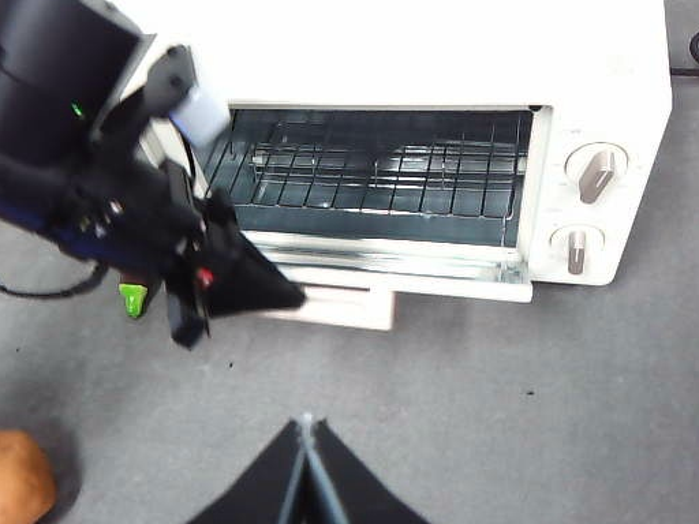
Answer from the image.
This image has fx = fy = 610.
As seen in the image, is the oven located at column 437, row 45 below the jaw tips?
No.
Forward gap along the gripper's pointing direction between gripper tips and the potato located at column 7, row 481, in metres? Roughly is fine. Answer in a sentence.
Ignoring sideways offset, the potato located at column 7, row 481 is ahead of the fingertips along the tool axis by 0.27 m.
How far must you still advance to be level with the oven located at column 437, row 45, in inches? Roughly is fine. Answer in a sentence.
The fingertips would draw even with the oven located at column 437, row 45 after a forward move of 14 in.
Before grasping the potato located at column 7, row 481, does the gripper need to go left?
Yes.
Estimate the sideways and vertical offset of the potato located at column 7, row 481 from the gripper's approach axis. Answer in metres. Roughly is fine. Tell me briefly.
You'd move 0.22 m to the left and 0.20 m down.
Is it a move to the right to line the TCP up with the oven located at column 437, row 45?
Yes.
